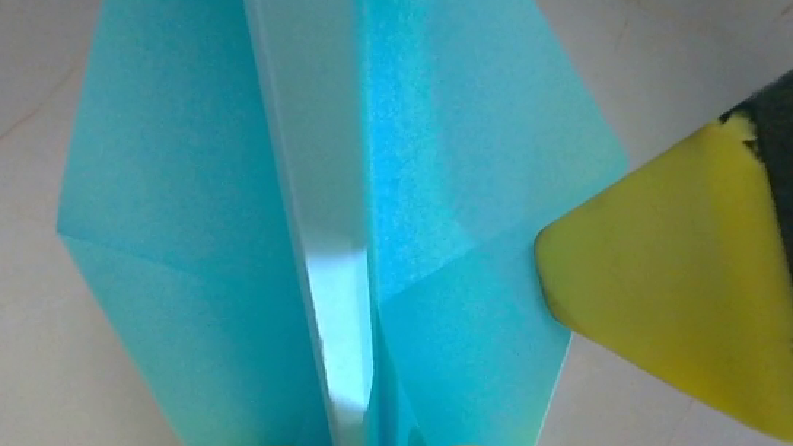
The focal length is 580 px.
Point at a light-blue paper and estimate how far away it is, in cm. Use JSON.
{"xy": [337, 118], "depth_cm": 11.0}
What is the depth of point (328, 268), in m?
0.111
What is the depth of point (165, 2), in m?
0.103
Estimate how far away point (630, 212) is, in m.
0.074
